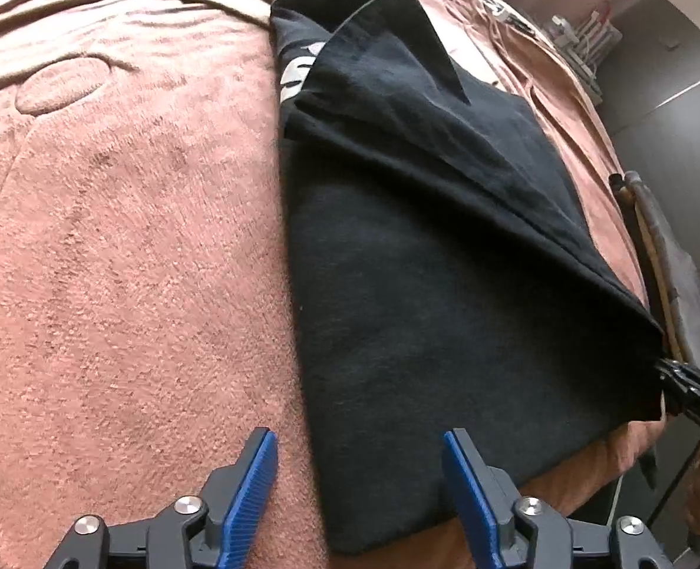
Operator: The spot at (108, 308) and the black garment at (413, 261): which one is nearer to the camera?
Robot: the spot at (108, 308)
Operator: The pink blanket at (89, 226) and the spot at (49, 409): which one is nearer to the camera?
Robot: the spot at (49, 409)
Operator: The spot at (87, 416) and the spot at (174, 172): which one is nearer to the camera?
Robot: the spot at (87, 416)
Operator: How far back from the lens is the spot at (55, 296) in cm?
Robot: about 9.7 centimeters
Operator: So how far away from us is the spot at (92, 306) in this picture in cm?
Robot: about 10.3 centimeters
